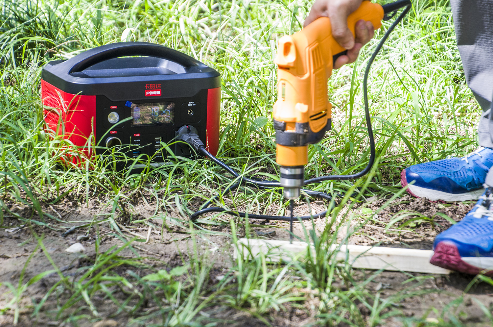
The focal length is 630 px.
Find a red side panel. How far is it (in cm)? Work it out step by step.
Location: (69, 116)
Opposite edges: (42, 79), (90, 155)
Apparent size = √((90 − 42)² + (155 − 79)²) = 90 px
Physical size ≈ 15.2 cm
Distance = focal length × physical size ÷ apparent size = 630 × 15.2 ÷ 90 = 106.4 cm
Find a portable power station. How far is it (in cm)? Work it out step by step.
Location: (131, 99)
Opposite edges: (42, 96), (218, 102)
Apparent size = √((218 − 42)² + (102 − 96)²) = 176 px
Physical size ≈ 30.9 cm
Distance = focal length × physical size ÷ apparent size = 630 × 30.9 ÷ 176 = 110.6 cm
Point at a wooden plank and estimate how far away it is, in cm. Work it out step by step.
Location: (342, 253)
Opposite edges: (233, 247), (449, 270)
Apparent size = √((449 − 233)² + (270 − 247)²) = 217 px
Physical size ≈ 30.5 cm
Distance = focal length × physical size ÷ apparent size = 630 × 30.5 ÷ 217 = 88.5 cm
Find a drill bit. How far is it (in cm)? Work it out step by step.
Location: (291, 220)
Opposite edges: (291, 243), (292, 199)
Apparent size = √((292 − 291)² + (243 − 199)²) = 44 px
Physical size ≈ 6.6 cm
Distance = focal length × physical size ÷ apparent size = 630 × 6.6 ÷ 44 = 94.5 cm
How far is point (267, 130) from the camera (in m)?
1.290
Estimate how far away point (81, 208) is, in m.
1.029
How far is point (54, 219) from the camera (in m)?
0.995
